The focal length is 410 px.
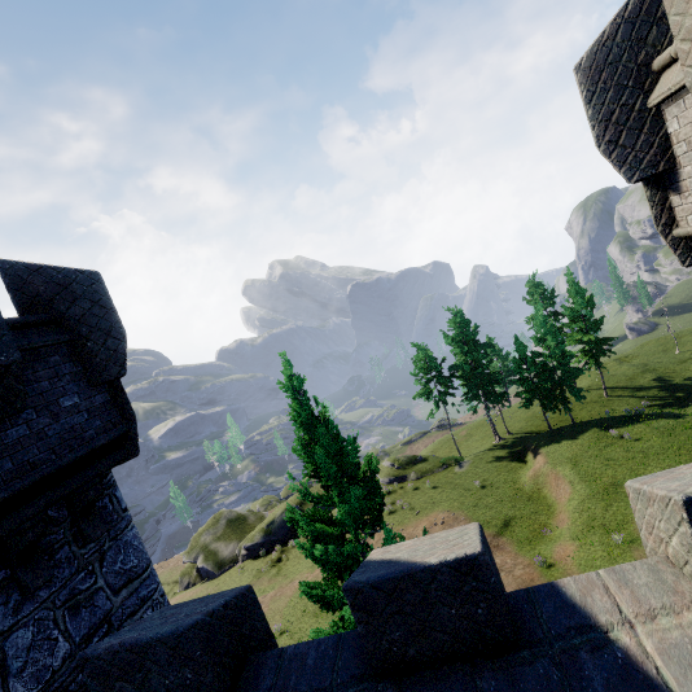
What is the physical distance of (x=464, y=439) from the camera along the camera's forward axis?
4615 cm

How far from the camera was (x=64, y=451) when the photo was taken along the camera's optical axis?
19.8 ft

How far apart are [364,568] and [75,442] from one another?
4639 mm

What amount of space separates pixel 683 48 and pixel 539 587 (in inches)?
213

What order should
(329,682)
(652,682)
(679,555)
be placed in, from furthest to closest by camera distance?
(329,682), (679,555), (652,682)

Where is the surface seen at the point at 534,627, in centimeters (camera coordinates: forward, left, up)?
(387, -176, -261)

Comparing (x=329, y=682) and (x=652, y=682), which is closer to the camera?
(x=652, y=682)

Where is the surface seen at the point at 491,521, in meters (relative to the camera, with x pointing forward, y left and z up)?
(27.83, -9.85, -11.71)

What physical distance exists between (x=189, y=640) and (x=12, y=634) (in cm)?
265

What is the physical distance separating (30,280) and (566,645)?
26.8 feet

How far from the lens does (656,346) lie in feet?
159

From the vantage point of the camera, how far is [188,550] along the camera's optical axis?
46804 millimetres

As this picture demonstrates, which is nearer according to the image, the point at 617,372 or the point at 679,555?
the point at 679,555

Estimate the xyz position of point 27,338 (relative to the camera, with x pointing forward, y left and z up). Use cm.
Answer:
(602, 445, 11)

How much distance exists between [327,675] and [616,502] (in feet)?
81.8

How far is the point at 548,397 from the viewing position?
3429cm

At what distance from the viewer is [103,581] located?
6.51m

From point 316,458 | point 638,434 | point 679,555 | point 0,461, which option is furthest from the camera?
point 638,434

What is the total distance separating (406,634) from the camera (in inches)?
153

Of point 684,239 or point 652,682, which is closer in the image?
point 652,682

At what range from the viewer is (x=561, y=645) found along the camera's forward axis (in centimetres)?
361

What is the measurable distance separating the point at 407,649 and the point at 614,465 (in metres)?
27.7

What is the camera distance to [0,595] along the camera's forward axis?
5.23 meters
